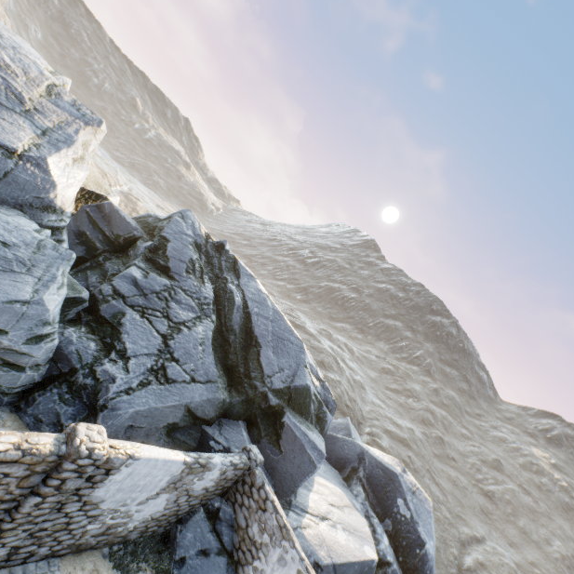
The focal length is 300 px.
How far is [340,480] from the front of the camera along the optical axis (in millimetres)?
16044

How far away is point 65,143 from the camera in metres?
12.2

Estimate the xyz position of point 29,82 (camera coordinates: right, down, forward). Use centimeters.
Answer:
(-1108, -879, 1276)

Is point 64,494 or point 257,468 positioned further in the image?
point 257,468

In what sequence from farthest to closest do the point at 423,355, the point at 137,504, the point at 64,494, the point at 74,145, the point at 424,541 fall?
the point at 423,355 > the point at 424,541 > the point at 74,145 > the point at 137,504 > the point at 64,494

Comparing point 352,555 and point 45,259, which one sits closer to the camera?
point 45,259

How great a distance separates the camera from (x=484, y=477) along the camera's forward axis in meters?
46.1

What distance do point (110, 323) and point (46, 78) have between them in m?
12.5

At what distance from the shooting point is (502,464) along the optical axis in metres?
52.6

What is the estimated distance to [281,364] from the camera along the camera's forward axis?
559 inches

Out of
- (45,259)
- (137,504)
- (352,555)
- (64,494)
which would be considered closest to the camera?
(64,494)

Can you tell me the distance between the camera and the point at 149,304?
11.5 meters

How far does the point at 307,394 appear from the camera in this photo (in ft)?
48.4

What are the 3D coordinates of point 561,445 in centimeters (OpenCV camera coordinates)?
(6767, 3904, 7361)

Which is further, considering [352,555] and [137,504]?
[352,555]

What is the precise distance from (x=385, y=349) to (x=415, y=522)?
202 ft

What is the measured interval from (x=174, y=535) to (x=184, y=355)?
5.25 metres

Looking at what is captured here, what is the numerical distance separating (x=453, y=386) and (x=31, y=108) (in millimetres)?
86398

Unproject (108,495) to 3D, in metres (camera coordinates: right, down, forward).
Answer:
(-3.87, 4.52, 6.46)

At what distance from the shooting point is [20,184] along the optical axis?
33.4 feet

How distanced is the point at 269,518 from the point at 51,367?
26.3 ft

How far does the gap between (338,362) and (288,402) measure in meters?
29.0

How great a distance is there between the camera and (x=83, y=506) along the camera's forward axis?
619 centimetres
